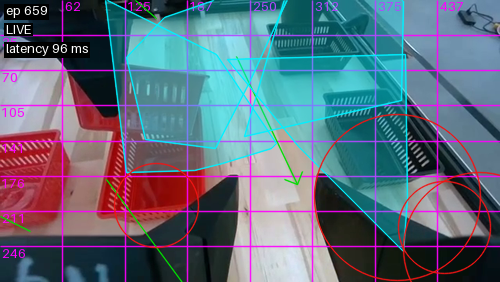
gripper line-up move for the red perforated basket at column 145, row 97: 10 cm left, 2 cm up
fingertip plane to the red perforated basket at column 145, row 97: 11 cm
